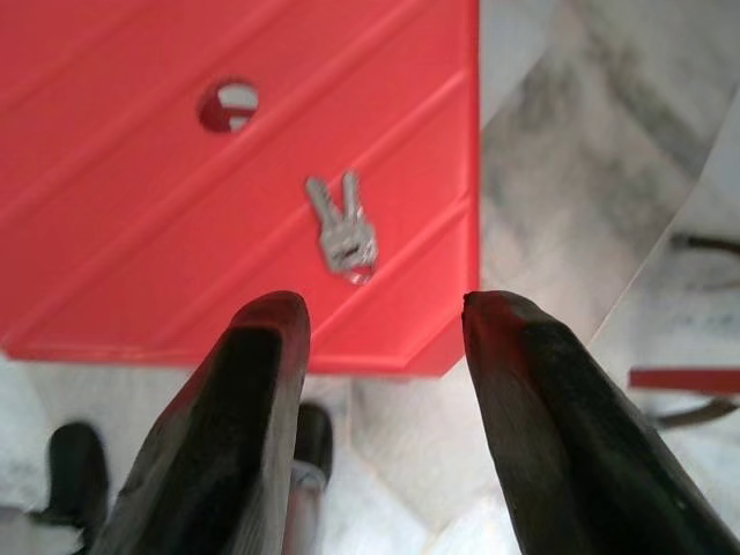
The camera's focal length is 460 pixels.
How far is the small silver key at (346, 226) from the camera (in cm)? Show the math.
Actual size: about 2.4 cm
Opposite edges: (320, 234), (367, 221)
Size in pixels = sqrt((367 - 320)^2 + (234 - 221)^2) = 49 px
Depth = focal length * actual size / size in pixels = 460 * 2.4 / 49 = 22.5 cm
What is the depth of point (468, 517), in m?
0.63
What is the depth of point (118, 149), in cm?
23.0
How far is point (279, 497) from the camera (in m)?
0.07
